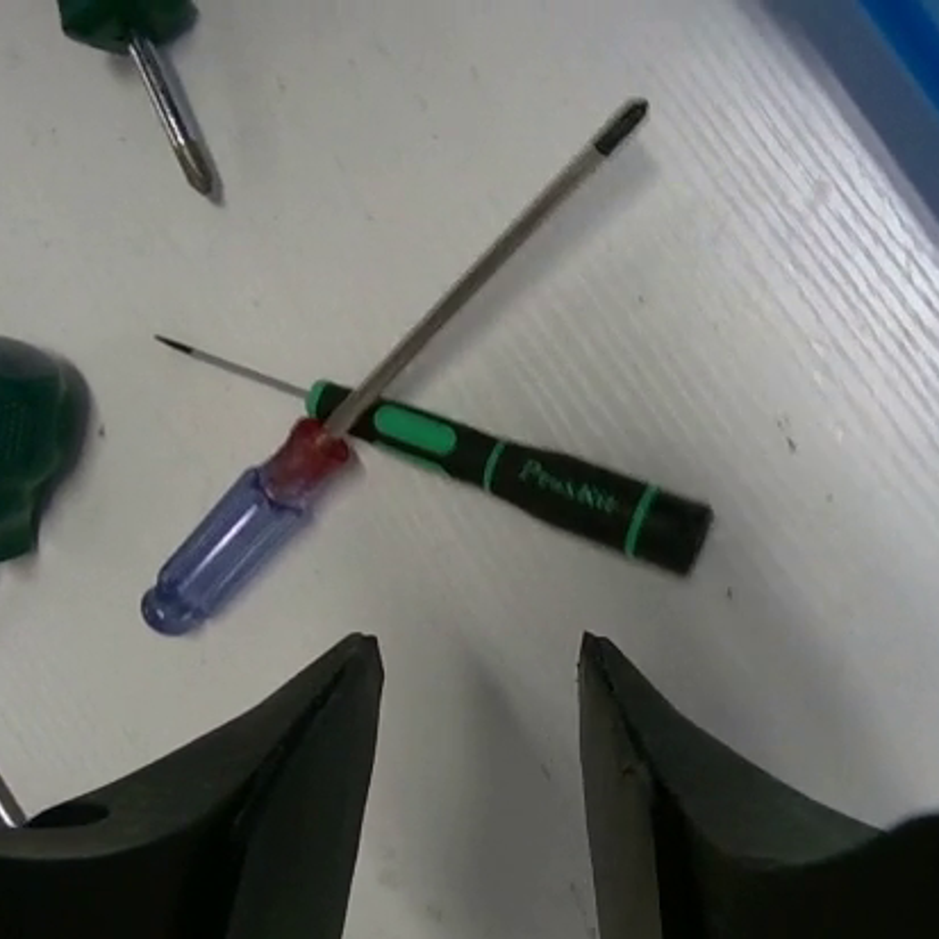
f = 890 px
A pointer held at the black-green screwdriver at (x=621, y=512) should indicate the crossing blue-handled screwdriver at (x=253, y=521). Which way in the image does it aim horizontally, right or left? Left.
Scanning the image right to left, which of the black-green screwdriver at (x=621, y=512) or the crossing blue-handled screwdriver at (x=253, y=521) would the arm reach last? The crossing blue-handled screwdriver.
